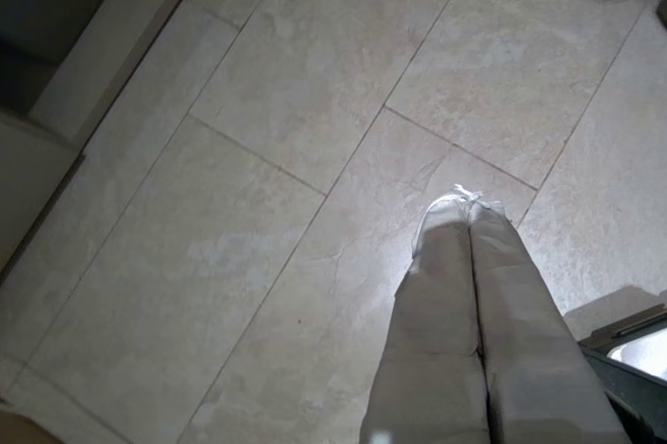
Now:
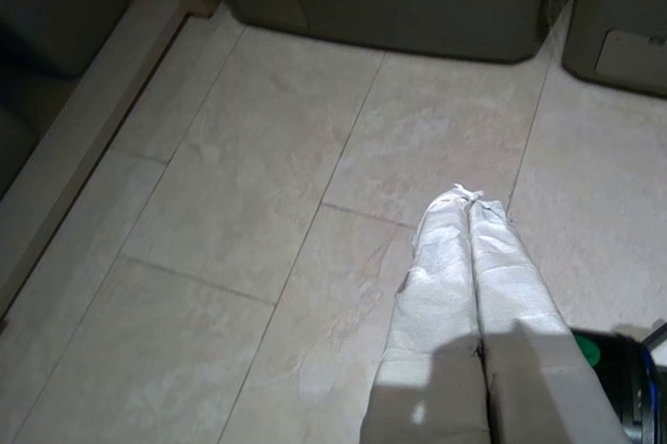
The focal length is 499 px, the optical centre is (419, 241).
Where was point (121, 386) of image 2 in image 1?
[182, 237]
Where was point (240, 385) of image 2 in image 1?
[286, 260]
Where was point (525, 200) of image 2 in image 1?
[579, 148]
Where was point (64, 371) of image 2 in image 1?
[133, 213]
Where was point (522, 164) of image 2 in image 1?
[586, 111]
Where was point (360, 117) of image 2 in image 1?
[438, 22]
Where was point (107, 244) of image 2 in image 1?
[177, 101]
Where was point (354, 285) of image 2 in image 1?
[401, 193]
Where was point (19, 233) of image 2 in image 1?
[97, 73]
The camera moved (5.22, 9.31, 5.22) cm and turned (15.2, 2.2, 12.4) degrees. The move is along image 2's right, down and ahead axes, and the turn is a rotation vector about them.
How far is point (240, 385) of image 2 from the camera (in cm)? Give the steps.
Match in image 1: (286, 260)
Lens distortion: small
Without the rotation = (286, 260) rotated by (-15.2, -2.2, -12.4) degrees = (280, 430)
Shift in y = 430 - 385 = 45 px
Pixels from centre = 430 - 241 = 189 px
Depth = (focal length · move down - pixels from centre · move ahead) / shift = (499 · 9.31 - 189 · 5.22) / 45 = (4645.69 - 986.58) / 45 = 3659.11 / 45 = 81.3 cm
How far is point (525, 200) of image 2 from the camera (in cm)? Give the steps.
Match in image 1: (579, 148)
Lens distortion: small
Without the rotation = (579, 148) rotated by (-15.2, -2.2, -12.4) degrees = (546, 252)
Shift in y = 252 - 200 = 52 px
Pixels from centre = 252 - 241 = 11 px
Depth = (focal length · move down - pixels from centre · move ahead) / shift = (499 · 9.31 - 11 · 5.22) / 52 = (4645.69 - 57.42) / 52 = 4588.27 / 52 = 88.2 cm
